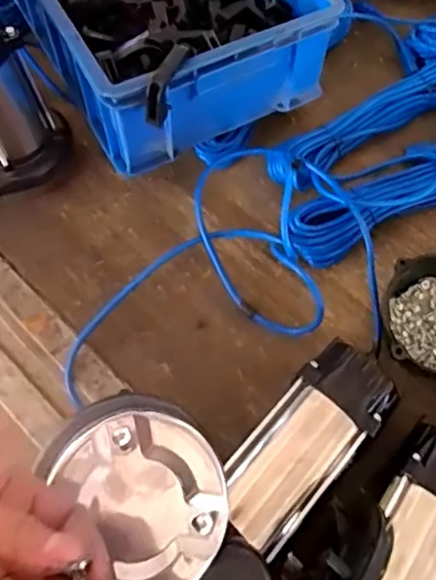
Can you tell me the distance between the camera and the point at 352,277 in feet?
2.268

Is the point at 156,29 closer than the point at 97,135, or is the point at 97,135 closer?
the point at 156,29

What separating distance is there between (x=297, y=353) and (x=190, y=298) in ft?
0.452

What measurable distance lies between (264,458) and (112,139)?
382mm

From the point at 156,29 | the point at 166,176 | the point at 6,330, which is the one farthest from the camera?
the point at 166,176

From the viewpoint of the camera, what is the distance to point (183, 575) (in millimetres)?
351

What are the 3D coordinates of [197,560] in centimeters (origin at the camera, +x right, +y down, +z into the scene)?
(-1.0, 15.0, 35.5)

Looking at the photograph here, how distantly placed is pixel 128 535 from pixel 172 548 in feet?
0.083

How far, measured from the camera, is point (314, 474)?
0.532m

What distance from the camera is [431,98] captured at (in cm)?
75.6

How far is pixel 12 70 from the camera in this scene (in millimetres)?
659

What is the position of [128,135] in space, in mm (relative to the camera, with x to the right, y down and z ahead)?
(-103, -178, 648)

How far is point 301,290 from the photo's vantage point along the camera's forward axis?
26.42 inches

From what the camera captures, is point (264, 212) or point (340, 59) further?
point (340, 59)

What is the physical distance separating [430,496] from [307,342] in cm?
19.9

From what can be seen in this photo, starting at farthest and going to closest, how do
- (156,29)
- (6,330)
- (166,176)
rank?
(166,176)
(6,330)
(156,29)

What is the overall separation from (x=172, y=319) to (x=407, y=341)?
0.262 metres

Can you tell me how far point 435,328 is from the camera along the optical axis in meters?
0.628

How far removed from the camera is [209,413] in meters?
0.636

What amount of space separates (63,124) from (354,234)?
40.8 cm

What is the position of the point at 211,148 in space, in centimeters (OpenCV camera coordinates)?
(-0.9, -18.2, 71.7)

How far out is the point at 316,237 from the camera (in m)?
0.669

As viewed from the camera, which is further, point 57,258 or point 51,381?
point 57,258
